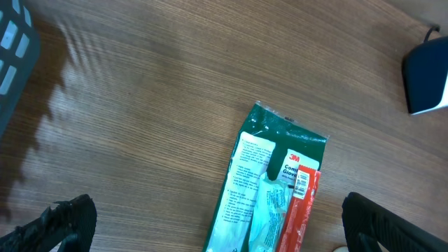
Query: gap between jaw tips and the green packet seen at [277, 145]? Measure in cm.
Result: I'd put it at 23.0 cm.
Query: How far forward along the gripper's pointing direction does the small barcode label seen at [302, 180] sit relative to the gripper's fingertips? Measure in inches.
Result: I'd say 5.9 in.
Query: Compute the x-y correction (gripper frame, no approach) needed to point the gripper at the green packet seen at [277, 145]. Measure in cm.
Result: The alignment correction needed for the green packet seen at [277, 145] in the gripper's own frame is 7.3 cm to the right and 8.9 cm down.
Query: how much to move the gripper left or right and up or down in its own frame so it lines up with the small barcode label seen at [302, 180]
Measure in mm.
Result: The gripper should go 96 mm to the right and 111 mm down.
